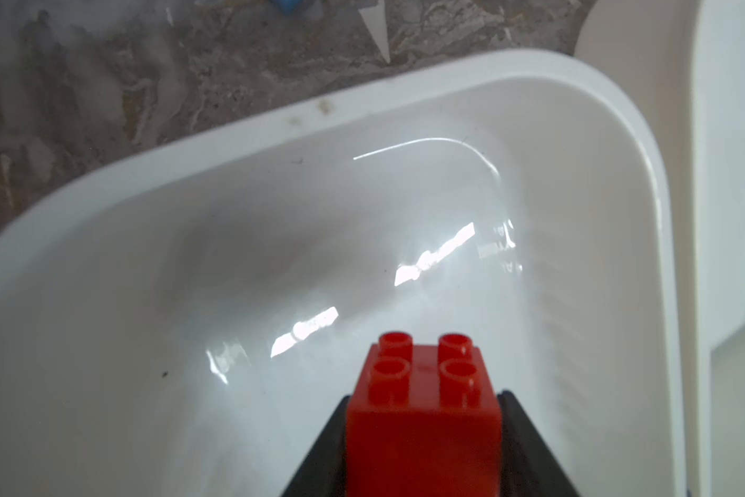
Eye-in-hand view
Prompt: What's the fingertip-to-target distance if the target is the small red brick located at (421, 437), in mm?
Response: 24 mm

